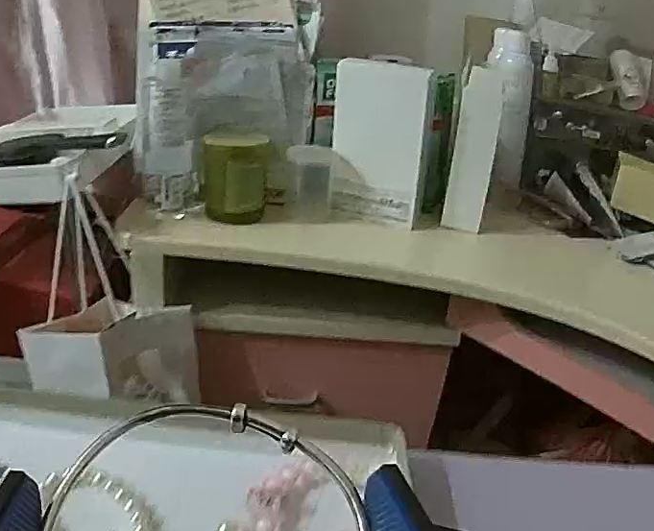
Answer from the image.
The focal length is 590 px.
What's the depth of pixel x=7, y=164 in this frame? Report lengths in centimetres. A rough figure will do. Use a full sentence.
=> Relative to the camera, pixel x=7, y=164 sits at a depth of 62 centimetres.
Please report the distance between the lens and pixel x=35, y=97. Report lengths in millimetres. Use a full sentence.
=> Relative to the camera, pixel x=35, y=97 sits at a depth of 919 millimetres.
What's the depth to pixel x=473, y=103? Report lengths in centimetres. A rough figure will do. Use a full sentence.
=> The camera sees pixel x=473, y=103 at a depth of 66 centimetres.
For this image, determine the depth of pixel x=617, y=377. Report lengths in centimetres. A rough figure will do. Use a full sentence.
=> Pixel x=617, y=377 has a depth from the camera of 57 centimetres.
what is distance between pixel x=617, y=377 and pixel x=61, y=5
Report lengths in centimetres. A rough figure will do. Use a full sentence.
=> Between pixel x=617, y=377 and pixel x=61, y=5, the distance is 92 centimetres.
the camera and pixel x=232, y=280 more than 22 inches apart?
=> Yes
